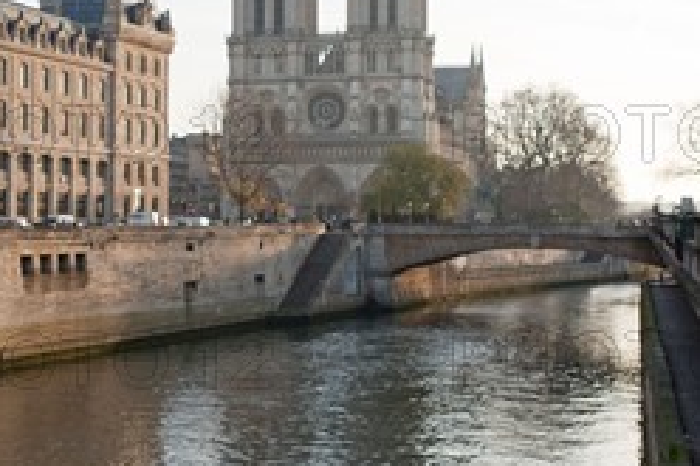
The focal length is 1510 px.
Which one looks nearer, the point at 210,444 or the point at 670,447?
the point at 670,447

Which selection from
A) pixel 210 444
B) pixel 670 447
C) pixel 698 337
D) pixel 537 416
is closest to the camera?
pixel 670 447

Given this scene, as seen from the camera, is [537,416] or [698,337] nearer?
[537,416]

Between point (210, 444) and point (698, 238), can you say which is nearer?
point (210, 444)

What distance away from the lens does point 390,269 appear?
7971 cm

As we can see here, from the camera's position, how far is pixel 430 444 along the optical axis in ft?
110

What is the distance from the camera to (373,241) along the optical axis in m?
80.3

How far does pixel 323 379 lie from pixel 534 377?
6915 millimetres

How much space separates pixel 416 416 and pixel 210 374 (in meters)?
10.9

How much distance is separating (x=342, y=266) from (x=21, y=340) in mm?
30060

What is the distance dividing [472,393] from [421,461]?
11.7m

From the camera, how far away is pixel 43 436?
3314 centimetres

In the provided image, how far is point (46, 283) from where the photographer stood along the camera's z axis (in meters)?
51.6

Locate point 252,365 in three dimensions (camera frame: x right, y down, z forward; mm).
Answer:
(-3218, 4381, 49928)

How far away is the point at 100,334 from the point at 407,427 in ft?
69.1

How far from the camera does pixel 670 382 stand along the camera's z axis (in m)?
32.8

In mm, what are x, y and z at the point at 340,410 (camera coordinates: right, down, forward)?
(-271, 4516, 38706)

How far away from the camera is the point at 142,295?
58556 millimetres

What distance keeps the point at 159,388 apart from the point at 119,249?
15.2 metres

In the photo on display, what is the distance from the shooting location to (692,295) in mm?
51064

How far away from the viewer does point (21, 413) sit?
3655cm

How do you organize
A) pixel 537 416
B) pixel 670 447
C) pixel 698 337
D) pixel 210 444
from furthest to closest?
1. pixel 698 337
2. pixel 537 416
3. pixel 210 444
4. pixel 670 447

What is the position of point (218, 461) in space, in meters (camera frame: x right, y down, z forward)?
(-2.68, 4.67, 30.84)
